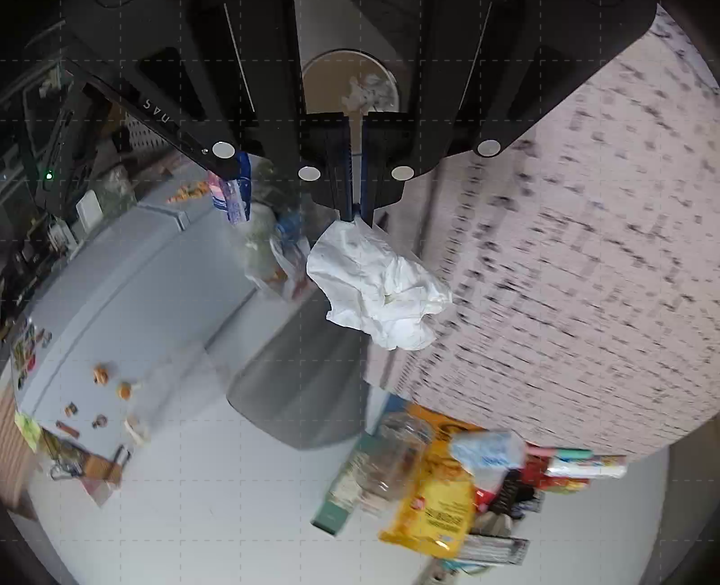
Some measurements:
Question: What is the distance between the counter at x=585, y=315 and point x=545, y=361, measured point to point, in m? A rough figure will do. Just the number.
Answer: 0.09

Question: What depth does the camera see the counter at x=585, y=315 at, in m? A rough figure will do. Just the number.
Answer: 0.20

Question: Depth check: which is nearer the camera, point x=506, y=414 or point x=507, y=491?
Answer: point x=506, y=414

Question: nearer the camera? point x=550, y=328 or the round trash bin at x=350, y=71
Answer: point x=550, y=328

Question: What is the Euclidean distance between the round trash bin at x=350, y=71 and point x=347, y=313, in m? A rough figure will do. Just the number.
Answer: 0.70

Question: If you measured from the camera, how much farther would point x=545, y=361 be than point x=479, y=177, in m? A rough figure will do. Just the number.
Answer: 0.09

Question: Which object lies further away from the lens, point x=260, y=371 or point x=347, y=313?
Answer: point x=260, y=371

